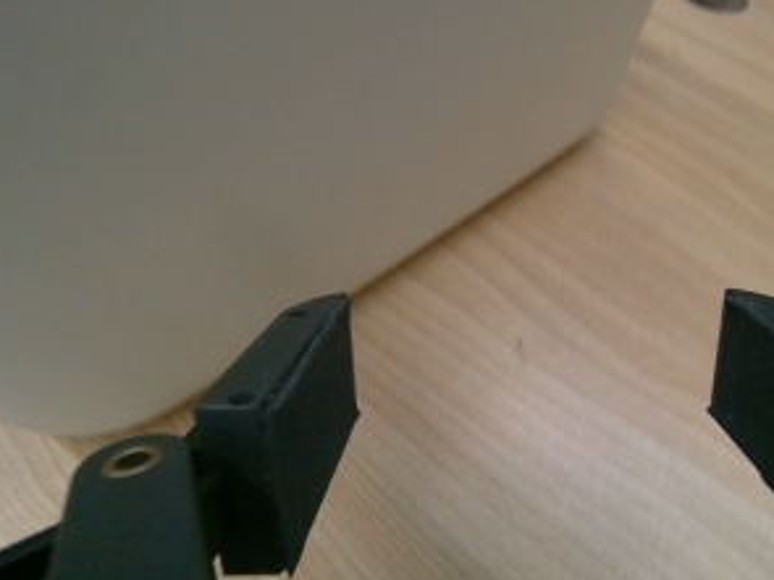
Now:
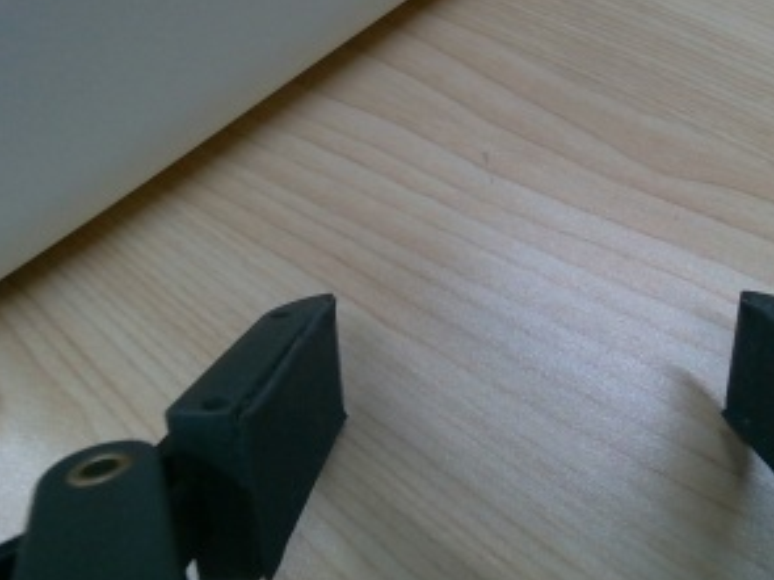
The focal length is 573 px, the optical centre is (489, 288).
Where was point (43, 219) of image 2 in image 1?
[219, 362]
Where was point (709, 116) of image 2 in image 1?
[683, 331]
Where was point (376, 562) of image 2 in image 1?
out of view
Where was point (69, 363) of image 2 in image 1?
hidden
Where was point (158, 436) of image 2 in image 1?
hidden
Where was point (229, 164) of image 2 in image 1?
hidden
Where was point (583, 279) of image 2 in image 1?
[579, 450]
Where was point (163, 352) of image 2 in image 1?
hidden
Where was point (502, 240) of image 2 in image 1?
[525, 411]
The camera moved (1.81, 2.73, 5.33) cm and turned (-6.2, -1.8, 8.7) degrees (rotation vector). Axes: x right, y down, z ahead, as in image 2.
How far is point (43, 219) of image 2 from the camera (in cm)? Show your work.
Same point in image 1: (219, 362)
Lens distortion: small
Without the rotation = (219, 362) rotated by (6.2, 1.8, -8.7) degrees = (253, 337)
Disparity in x = 253 − 43 = 210 px
Pixels from centre = 253 − 489 = -236 px
Depth = (focal length × move right − pixels from centre × move ahead) ÷ disparity = (573 × 1.81 − (-236) × 5.33) ÷ 210 = (1037.13 − (-1257.88)) ÷ 210 = 2295.01 ÷ 210 = 10.9 cm
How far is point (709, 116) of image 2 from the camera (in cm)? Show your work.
Same point in image 1: (683, 331)
Lens distortion: small
Without the rotation = (683, 331) rotated by (6.2, 1.8, -8.7) degrees = (703, 238)
Disparity in y = 238 − 116 = 122 px
Pixels from centre = 238 − 288 = -50 px
Depth = (focal length × move down − pixels from centre × move ahead) ÷ disparity = (573 × 2.73 − (-50) × 5.33) ÷ 122 = (1564.29 − (-266.5)) ÷ 122 = 1830.79 ÷ 122 = 15.0 cm
